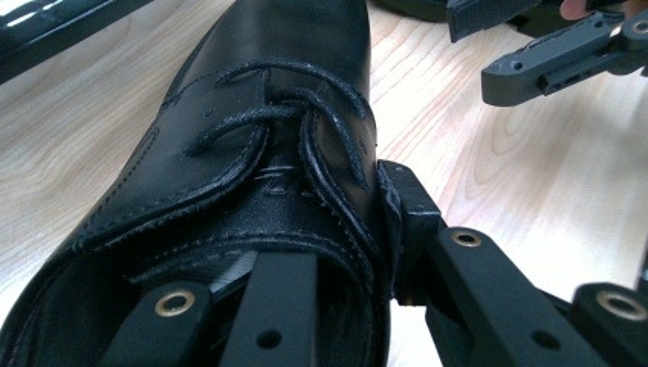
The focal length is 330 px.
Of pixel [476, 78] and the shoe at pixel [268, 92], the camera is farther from pixel [476, 78].
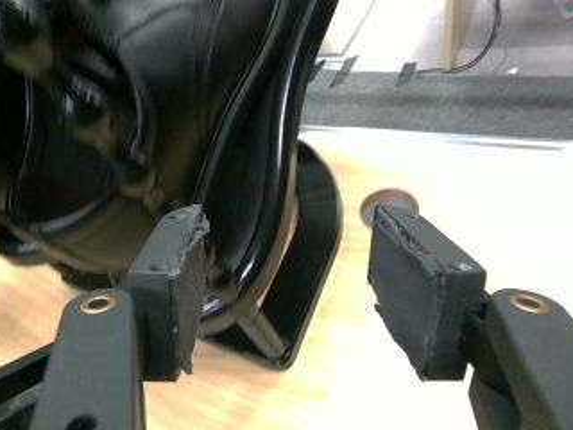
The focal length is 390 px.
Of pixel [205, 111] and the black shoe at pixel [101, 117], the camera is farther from pixel [205, 111].
